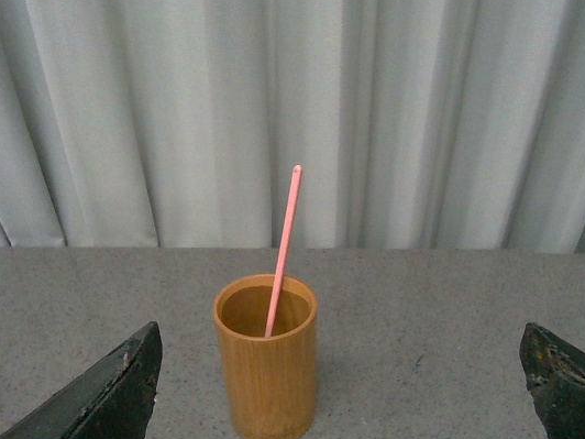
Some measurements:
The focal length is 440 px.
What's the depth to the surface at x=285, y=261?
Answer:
about 0.369 m
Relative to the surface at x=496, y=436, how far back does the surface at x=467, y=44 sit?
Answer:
about 0.194 m
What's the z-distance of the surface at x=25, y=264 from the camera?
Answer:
about 0.618 m
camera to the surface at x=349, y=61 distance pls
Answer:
about 0.548 m
